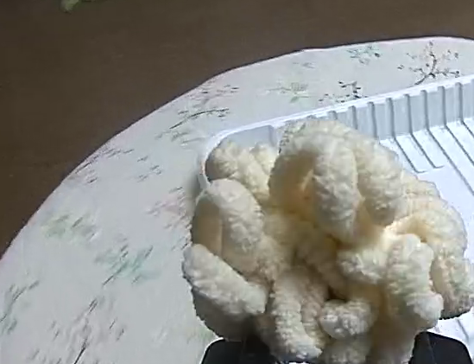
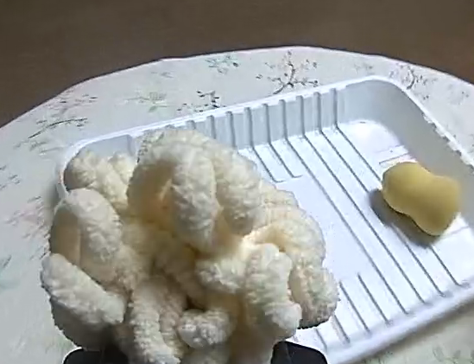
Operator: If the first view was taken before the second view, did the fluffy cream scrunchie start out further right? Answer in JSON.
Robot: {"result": "yes"}
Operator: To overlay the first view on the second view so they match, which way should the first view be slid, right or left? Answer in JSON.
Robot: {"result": "left"}
